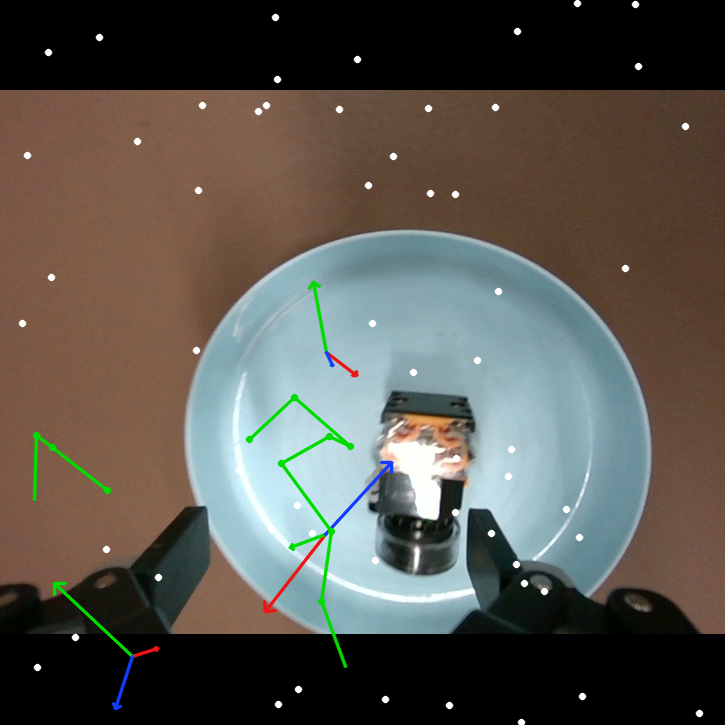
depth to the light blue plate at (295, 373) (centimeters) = 19
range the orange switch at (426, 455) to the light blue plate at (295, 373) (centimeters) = 7
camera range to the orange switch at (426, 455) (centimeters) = 16
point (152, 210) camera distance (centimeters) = 19
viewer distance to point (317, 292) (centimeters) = 18
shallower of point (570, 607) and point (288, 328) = point (570, 607)
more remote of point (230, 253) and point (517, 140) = point (230, 253)
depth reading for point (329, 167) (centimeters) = 17
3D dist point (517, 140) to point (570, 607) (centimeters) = 15
